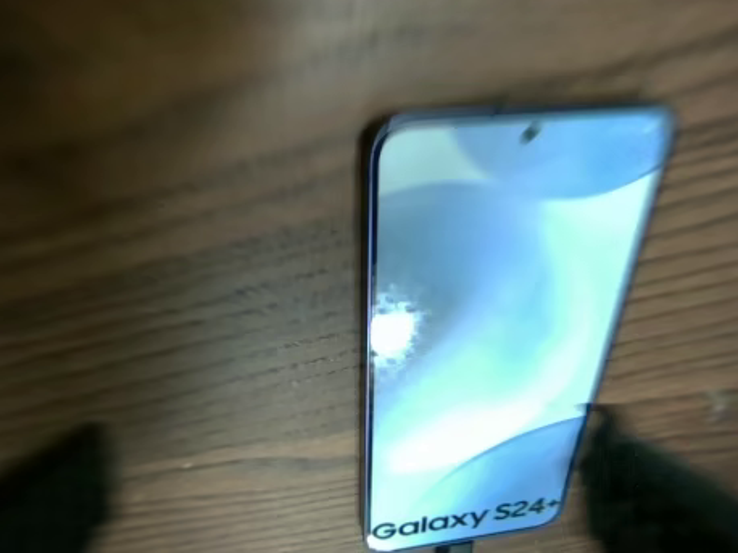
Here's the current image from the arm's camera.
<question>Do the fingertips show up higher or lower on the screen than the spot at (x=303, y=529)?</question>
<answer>higher</answer>
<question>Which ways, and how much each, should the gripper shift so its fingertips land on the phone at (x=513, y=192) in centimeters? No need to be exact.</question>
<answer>4 cm to the right, 3 cm up and 5 cm forward</answer>
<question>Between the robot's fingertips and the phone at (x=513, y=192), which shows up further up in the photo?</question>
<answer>the phone at (x=513, y=192)</answer>
